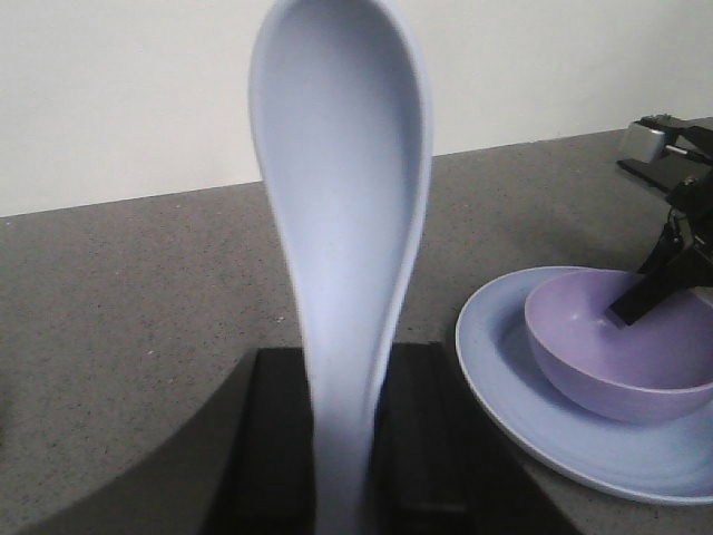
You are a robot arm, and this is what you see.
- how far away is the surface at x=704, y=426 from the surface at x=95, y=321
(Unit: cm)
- 48 cm
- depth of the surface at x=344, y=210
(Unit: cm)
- 11 cm
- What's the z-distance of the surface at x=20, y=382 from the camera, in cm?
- 42 cm
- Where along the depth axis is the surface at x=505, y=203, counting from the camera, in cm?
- 66 cm
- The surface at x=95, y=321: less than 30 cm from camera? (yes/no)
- no
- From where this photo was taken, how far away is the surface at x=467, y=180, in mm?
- 716 mm
